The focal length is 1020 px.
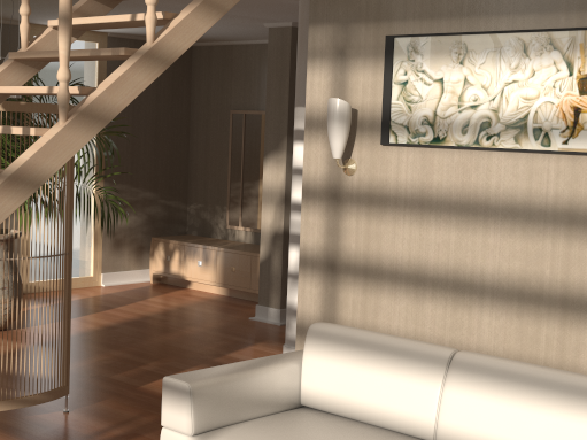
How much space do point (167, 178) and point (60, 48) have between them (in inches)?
251

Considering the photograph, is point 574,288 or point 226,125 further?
point 226,125

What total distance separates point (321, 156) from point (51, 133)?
1432 mm

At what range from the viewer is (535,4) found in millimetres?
4071

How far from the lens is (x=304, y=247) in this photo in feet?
16.2

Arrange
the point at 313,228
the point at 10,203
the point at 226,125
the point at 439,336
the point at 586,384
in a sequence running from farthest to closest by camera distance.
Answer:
the point at 226,125, the point at 313,228, the point at 439,336, the point at 10,203, the point at 586,384

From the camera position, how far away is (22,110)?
501cm

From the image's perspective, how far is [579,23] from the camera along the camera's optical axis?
3949 mm

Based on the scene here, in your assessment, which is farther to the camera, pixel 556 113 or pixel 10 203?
pixel 556 113

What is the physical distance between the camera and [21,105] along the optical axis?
5004 millimetres

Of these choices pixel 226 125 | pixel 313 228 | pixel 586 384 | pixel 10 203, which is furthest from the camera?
pixel 226 125

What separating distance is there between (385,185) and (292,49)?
365 cm

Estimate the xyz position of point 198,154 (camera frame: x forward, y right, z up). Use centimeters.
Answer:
(1036, -97, 67)

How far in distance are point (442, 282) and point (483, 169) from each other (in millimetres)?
526

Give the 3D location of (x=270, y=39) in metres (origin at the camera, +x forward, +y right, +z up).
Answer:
(8.15, -0.18, 1.44)

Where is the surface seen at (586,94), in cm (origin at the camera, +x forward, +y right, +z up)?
(393, 113, 48)

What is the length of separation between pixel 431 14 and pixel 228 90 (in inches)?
227

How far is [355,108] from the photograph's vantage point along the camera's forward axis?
4709 mm

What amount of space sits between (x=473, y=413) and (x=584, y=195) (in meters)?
0.95

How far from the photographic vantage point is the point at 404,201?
4538mm

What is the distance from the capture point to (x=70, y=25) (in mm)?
3894

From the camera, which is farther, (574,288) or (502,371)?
(574,288)

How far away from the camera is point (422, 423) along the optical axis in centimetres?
390
